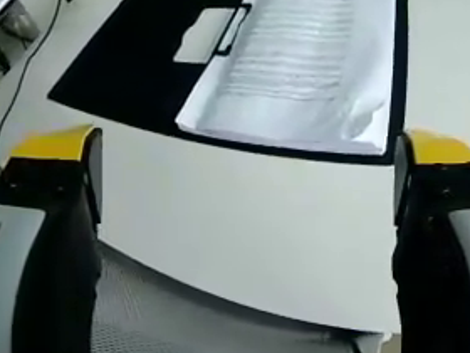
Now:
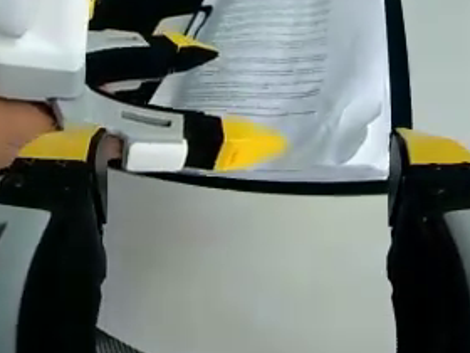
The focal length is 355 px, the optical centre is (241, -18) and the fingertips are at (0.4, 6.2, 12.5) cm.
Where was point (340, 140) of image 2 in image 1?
[351, 122]
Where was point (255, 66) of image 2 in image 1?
[288, 59]
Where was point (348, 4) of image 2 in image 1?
[367, 16]
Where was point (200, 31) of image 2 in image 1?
[241, 25]
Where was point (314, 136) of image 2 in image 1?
[332, 118]
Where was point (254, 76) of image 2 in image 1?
[286, 67]
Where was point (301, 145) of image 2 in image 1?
[321, 123]
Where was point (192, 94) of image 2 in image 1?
[234, 77]
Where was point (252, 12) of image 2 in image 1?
[287, 14]
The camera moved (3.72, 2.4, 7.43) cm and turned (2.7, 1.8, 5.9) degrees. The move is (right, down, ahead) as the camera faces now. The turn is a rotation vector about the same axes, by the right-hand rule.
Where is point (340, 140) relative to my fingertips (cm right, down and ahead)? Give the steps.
In image 1: (351, 122)
Lens distortion: too large to triangulate
Estimated depth ≈ 20.8 cm
Right of the camera ≈ 6.4 cm
Down from the camera ≈ 10.2 cm
From the fingertips = (right, down, depth) - fingertips = (6.4, 10.2, 20.8) - (0.4, 6.2, 12.5) = (6.0, 4.0, 8.3) cm
Is that point where the fingertips would close? no
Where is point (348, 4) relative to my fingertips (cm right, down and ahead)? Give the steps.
In image 1: (367, 16)
Lens distortion: too large to triangulate
Estimated depth ≈ 32.5 cm
Right of the camera ≈ 10.2 cm
Down from the camera ≈ 2.0 cm
From the fingertips = (right, down, depth) - fingertips = (10.2, 2.0, 32.5) - (0.4, 6.2, 12.5) = (9.8, -4.2, 20.0) cm
Is that point where the fingertips would close? no
